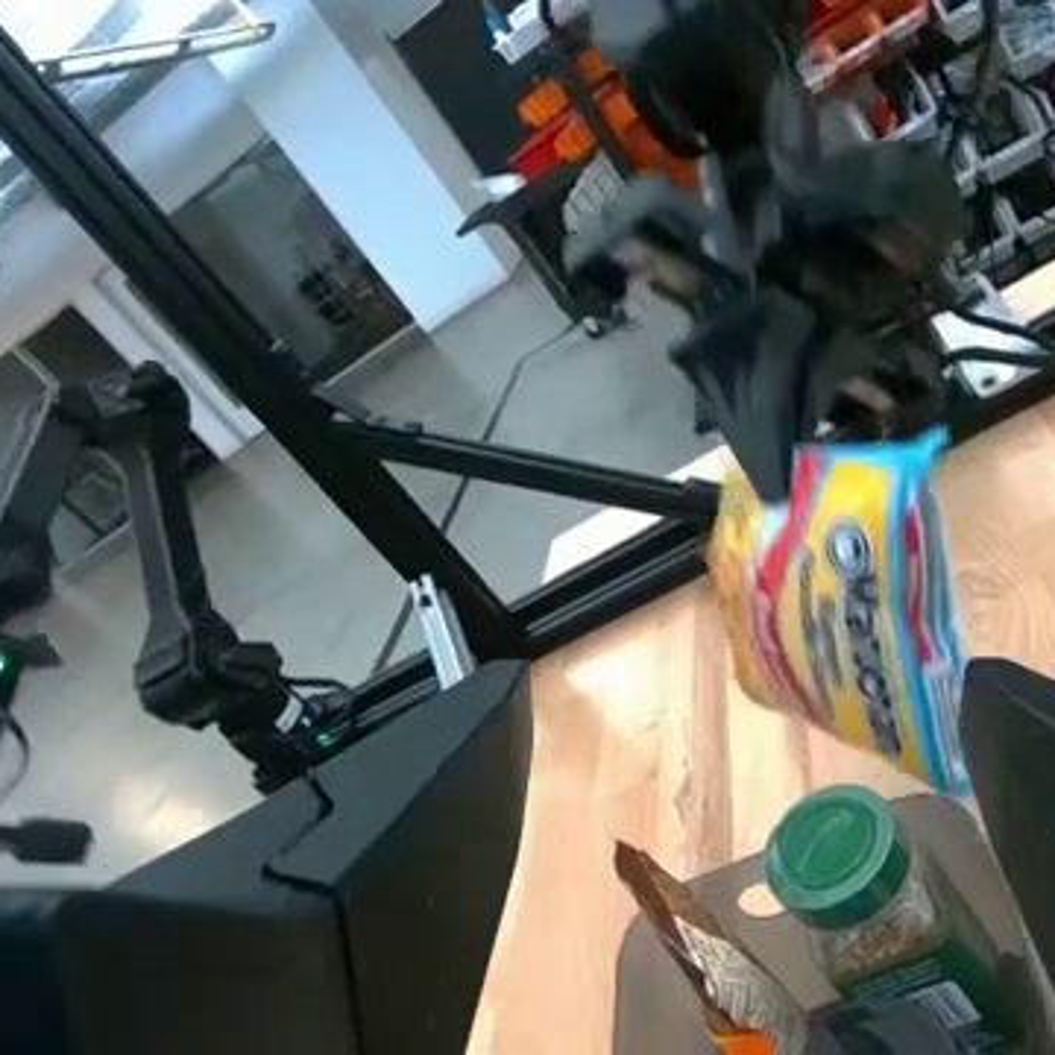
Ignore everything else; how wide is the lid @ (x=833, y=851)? The lid @ (x=833, y=851) measures 4.2 cm across.
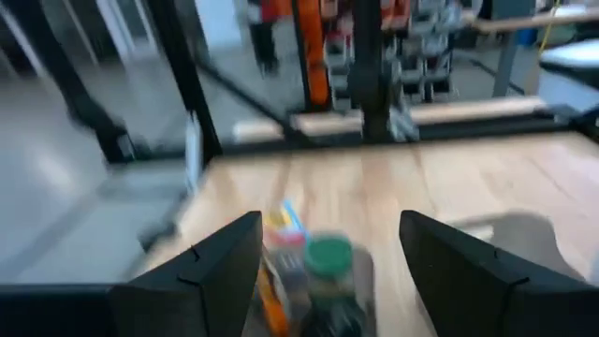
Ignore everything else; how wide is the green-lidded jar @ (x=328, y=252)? The green-lidded jar @ (x=328, y=252) measures 3.8 cm across.
